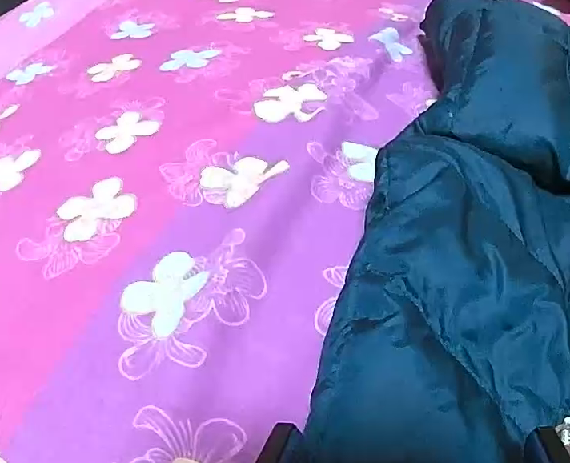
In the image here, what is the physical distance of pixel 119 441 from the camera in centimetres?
14.6

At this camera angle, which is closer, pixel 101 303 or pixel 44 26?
pixel 101 303

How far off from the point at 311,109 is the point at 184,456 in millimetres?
198

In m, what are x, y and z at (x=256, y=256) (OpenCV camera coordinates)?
(-0.011, 0.010, 0.196)

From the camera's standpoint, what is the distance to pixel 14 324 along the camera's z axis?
182 mm

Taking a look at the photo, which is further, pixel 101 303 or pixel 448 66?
pixel 448 66

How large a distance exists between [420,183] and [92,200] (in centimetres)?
15.7

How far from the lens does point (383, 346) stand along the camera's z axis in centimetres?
13.1

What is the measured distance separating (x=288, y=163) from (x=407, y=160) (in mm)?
76

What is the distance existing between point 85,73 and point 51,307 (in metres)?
0.22

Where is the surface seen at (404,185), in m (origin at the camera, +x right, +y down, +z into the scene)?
(0.041, -0.016, 0.167)

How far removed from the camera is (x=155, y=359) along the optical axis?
0.17m

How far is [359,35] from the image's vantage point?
0.37m

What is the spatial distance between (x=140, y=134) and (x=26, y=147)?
0.08m

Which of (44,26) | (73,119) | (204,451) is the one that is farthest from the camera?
(44,26)

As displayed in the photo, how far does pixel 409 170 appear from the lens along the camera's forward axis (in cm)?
17.2

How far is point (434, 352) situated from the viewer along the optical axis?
0.13m

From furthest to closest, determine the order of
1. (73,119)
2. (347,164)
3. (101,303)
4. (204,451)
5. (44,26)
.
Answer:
1. (44,26)
2. (73,119)
3. (347,164)
4. (101,303)
5. (204,451)

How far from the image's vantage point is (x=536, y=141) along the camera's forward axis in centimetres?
18.6

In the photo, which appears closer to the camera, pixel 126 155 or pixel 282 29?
pixel 126 155

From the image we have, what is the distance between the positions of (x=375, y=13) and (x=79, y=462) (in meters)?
0.40

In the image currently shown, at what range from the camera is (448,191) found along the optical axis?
16.4cm

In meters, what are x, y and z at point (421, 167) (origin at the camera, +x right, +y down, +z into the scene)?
(0.048, -0.024, 0.172)
